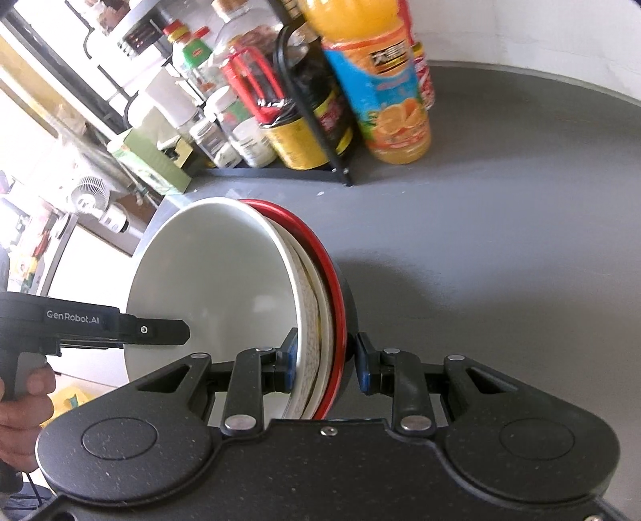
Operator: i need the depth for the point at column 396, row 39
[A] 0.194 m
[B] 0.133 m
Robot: A
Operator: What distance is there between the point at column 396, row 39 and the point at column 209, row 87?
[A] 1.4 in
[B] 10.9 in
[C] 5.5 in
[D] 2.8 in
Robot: B
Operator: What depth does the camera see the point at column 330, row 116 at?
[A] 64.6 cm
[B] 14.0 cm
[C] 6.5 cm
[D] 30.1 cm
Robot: D
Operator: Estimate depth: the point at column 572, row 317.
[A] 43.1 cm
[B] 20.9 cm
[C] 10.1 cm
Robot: B
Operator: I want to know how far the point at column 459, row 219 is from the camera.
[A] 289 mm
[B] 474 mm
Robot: A
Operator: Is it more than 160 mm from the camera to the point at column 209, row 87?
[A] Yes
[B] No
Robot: A
